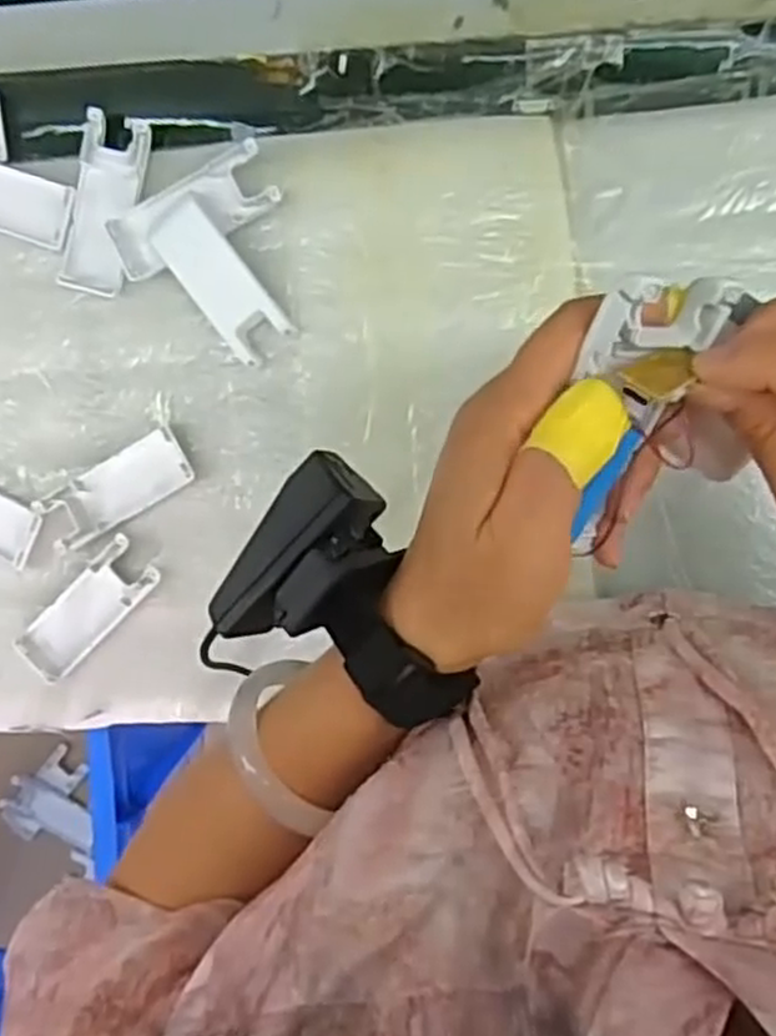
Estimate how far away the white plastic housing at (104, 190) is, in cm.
54.8
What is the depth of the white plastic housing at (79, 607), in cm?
57.6
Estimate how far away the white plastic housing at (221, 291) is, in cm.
53.8
